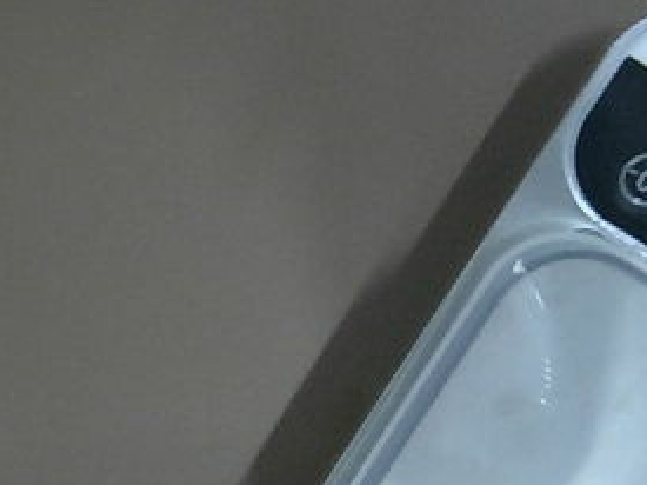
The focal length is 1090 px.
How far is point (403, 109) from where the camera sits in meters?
0.27

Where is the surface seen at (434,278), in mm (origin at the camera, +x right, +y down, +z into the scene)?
(28, 9, 273)

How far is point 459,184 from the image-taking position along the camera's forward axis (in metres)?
0.27

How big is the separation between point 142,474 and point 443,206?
105 millimetres

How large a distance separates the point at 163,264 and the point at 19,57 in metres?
0.06

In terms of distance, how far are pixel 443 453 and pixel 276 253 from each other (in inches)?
2.59

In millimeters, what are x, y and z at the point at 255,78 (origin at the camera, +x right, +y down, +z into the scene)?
(-16, -39, 265)

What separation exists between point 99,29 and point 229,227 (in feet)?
0.18

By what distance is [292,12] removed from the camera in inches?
10.30

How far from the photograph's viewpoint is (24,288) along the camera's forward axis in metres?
0.28

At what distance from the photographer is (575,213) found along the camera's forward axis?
0.25 meters

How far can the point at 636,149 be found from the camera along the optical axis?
24.5cm

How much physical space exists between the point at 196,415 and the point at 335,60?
0.10 meters

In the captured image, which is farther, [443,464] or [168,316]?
[168,316]

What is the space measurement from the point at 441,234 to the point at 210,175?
5.9cm

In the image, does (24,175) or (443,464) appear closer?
(443,464)

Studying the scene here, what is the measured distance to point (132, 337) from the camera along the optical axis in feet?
0.91

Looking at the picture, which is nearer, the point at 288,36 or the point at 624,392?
the point at 624,392

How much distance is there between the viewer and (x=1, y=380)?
11.02 inches

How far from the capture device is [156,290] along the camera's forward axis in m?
0.28

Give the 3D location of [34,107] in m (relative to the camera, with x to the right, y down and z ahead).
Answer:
(-0.070, -0.033, 0.267)
